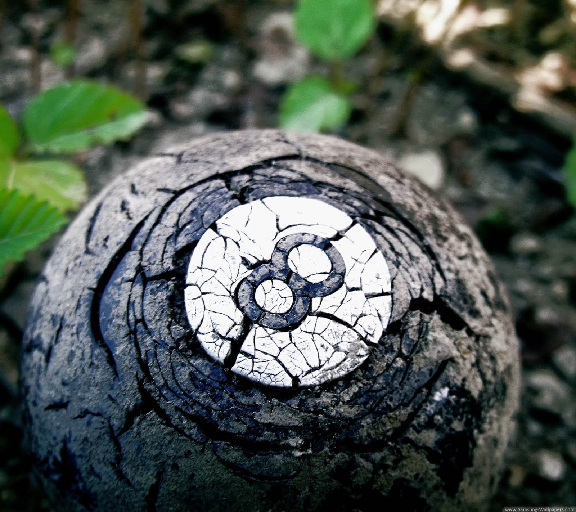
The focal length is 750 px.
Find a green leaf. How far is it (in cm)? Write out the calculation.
Position in the image: (80, 117)
Edge pixels: (24, 124), (144, 110)
Apparent size = sqrt((144 - 24)**2 + (124 - 110)**2) = 121 px
Actual size ~ 1.8 cm
Depth = focal length * actual size / apparent size = 750 * 1.8 / 121 = 11.2 cm
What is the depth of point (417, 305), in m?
0.088
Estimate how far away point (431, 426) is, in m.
0.086
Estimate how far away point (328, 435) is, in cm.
8.4
